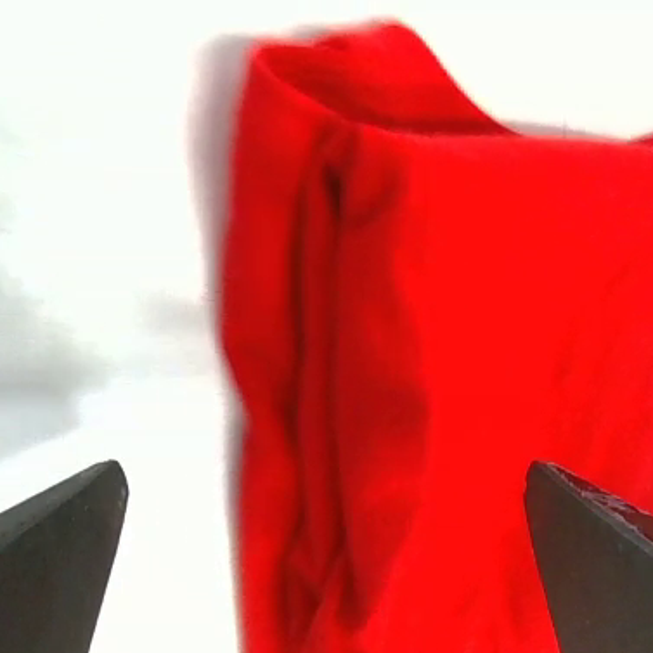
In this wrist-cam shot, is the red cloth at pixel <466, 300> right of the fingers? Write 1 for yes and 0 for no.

1

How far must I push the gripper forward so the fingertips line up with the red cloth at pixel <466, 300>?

39 millimetres.

